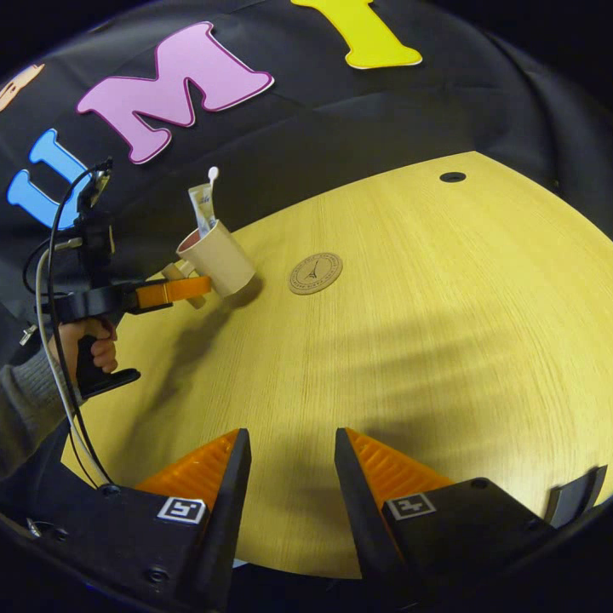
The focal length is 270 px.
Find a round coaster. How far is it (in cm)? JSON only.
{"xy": [313, 275], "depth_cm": 40.3}
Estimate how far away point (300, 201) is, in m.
0.621
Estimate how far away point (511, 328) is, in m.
0.194
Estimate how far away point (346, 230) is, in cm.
44.7
